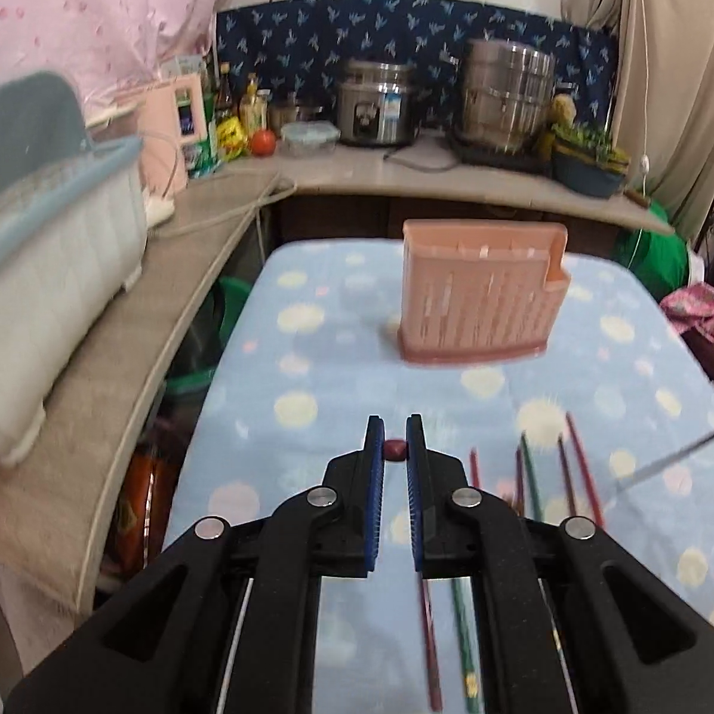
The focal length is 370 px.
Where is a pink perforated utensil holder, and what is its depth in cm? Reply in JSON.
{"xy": [484, 289], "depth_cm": 35.8}
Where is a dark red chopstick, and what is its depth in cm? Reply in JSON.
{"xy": [424, 590], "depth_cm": 23.3}
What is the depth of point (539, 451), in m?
0.333
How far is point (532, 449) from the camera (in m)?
0.335
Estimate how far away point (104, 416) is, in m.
0.248
